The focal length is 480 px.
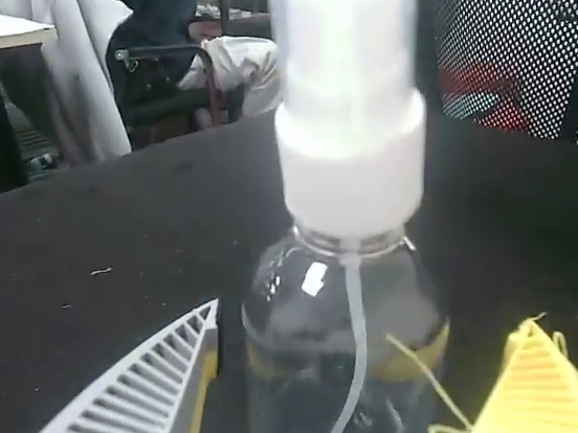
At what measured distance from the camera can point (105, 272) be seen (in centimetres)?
25.2

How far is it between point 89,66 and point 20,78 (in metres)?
0.184

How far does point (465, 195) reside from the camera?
32.3cm

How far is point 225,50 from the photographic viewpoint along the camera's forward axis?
1299 millimetres

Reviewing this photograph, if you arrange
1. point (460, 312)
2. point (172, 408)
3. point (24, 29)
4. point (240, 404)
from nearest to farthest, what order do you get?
point (172, 408) → point (240, 404) → point (460, 312) → point (24, 29)

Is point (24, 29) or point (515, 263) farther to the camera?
point (24, 29)

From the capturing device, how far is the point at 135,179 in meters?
0.348

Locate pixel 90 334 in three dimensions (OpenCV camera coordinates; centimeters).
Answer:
(-9.0, 5.3, 21.3)

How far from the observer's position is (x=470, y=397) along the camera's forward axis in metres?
0.183

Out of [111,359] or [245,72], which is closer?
[111,359]

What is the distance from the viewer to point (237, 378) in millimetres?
192

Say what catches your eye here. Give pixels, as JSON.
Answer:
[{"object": "held bottle", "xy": [338, 344]}]

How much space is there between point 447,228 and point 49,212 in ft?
0.822

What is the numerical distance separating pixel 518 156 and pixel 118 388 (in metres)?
0.361

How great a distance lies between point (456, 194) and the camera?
1.064 feet

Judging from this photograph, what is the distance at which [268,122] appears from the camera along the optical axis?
445mm

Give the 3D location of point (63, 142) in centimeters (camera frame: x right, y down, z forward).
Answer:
(-54.6, -17.9, 114.1)
